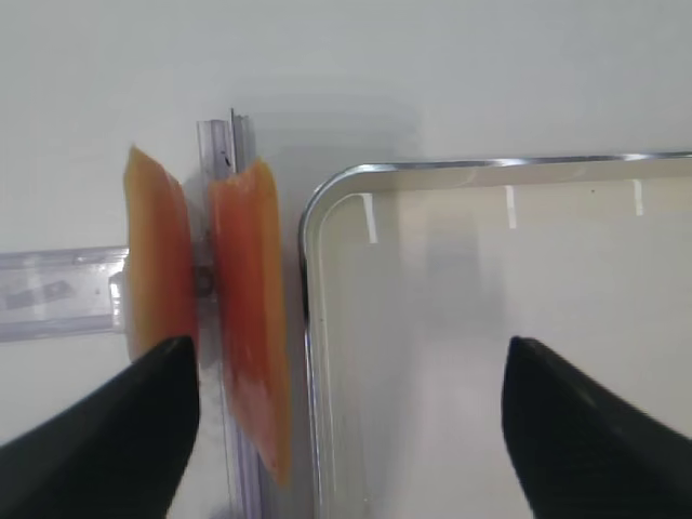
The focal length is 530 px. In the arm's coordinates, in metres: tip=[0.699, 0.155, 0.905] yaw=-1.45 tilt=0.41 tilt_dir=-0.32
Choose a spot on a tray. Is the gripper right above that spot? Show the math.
Tray: pixel (434, 262)
Spot straight below the gripper: (300, 299)
Error right in the picture ≈ 0.063 m
Error up in the picture ≈ 0.015 m
Picture right, in the arm's axes = (cos(yaw), sin(yaw)) = (cos(-1.45), sin(-1.45)) = (0.121, -0.993)
Picture up, in the arm's axes = (-sin(yaw), cos(yaw)) = (0.993, 0.121)
Move = error right × picture right + error up × picture up = 0.063 × (0.121, -0.993) + 0.015 × (0.993, 0.121) = (0.023, -0.061) m
New position = tip + move = (0.699, 0.155) + (0.023, -0.061) = (0.722, 0.094) m
Distance to move = √(0.023² + (-0.061)²) = 0.065 m
Lined up (within 0.02 m)? 0.065 ≥ 0.02, so no
